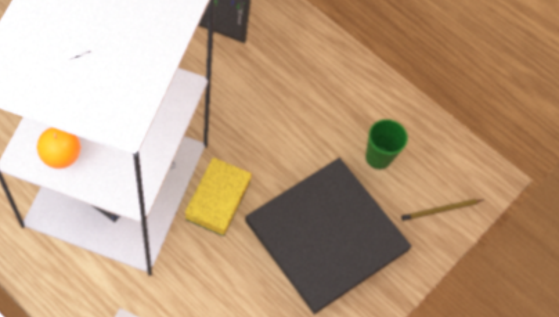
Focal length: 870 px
The box seen at (327, 234) sits 1.4 m from the camera.
The scene depth at the sponge seen at (217, 197) is 1.4 m.
A straight line from the sponge seen at (217, 197) to the box seen at (327, 234) would be 0.2 m long.
From the viewpoint of this photo, pixel (465, 188) is 1.5 m away.
